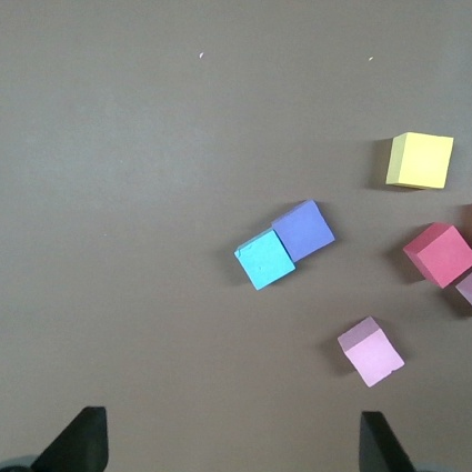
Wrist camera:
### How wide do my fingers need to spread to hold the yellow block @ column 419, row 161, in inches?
3 inches

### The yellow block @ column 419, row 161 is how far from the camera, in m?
0.54 meters

